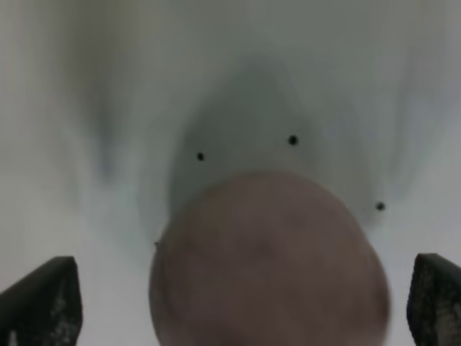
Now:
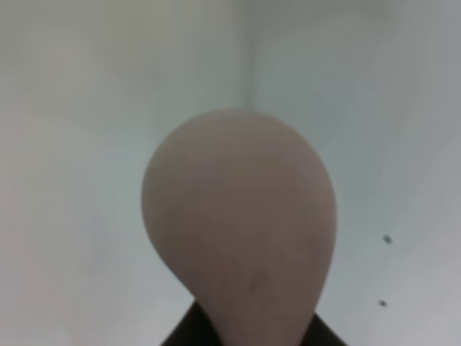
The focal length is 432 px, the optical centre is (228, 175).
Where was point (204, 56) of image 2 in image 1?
out of view
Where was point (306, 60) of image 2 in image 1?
out of view
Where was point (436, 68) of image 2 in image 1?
out of view
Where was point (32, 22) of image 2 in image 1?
out of view
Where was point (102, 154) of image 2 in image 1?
out of view
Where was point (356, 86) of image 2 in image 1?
out of view
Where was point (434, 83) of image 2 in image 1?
out of view
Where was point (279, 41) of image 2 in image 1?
out of view
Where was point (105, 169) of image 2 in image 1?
out of view
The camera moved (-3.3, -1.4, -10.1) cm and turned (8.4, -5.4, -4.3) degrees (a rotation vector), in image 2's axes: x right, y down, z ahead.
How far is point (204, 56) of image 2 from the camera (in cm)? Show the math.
Match in image 1: out of view, so can't triangulate
Estimated depth ≈ 20.6 cm
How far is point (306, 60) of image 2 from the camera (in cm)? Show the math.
Match in image 1: out of view, so can't triangulate
Estimated depth ≈ 20.0 cm
